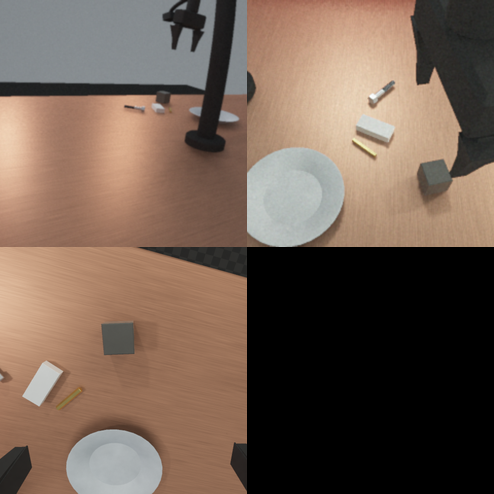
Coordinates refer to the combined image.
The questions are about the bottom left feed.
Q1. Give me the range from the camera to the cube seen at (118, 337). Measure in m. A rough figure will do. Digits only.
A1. 0.24

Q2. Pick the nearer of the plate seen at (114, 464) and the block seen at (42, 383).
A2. block

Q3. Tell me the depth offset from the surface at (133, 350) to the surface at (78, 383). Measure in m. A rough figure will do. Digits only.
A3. 0.06

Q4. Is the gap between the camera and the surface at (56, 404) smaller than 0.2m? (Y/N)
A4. N

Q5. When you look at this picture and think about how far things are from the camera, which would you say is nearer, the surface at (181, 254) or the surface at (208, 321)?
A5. surface at (208, 321)

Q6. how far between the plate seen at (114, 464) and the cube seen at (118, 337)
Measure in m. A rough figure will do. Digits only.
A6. 0.21

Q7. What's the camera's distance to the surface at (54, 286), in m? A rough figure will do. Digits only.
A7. 0.27

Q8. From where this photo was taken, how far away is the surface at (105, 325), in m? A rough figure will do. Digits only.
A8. 0.24

